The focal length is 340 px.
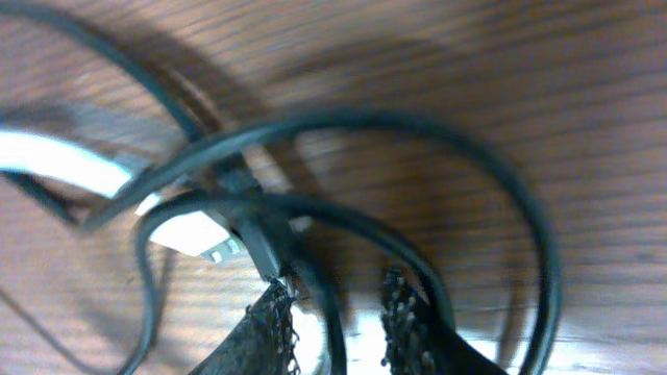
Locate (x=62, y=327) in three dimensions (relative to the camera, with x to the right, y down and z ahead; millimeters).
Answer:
(-112, 59, 140)

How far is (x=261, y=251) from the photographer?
0.333 ft

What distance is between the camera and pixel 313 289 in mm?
100

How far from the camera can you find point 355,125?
90 millimetres

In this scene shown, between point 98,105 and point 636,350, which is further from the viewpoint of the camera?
point 98,105

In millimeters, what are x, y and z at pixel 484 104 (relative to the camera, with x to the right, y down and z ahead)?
(37, -20, 81)

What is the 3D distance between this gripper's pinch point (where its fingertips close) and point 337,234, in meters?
0.021

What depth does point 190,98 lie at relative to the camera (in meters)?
0.102

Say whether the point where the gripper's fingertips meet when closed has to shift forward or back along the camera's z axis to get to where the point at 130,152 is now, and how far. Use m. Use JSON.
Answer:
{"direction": "forward", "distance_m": 0.018}

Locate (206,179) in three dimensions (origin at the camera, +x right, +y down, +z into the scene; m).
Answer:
(-0.038, -0.002, 0.103)

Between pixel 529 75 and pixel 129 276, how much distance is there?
14.1 centimetres

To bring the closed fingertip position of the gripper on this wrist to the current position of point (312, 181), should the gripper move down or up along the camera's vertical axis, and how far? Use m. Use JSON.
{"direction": "up", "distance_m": 0.036}

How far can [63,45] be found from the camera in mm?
112

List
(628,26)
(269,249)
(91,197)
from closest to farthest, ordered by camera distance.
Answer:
(628,26)
(269,249)
(91,197)

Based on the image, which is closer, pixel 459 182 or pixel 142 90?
pixel 459 182

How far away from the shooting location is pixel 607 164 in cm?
7.6

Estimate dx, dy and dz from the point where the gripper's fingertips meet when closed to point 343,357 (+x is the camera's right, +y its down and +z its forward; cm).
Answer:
(0.4, 1.8, 0.9)

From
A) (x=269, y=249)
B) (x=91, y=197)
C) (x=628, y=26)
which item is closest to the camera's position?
(x=628, y=26)

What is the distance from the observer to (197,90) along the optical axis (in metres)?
0.101

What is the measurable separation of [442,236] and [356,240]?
0.075ft

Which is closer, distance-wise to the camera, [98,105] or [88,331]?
[98,105]

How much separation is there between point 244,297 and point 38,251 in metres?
0.093

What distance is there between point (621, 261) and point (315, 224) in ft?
0.248

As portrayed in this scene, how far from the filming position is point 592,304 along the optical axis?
0.271 ft

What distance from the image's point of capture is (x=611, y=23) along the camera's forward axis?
0.071 meters

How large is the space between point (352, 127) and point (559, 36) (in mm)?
51

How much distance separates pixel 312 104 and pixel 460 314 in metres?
0.070
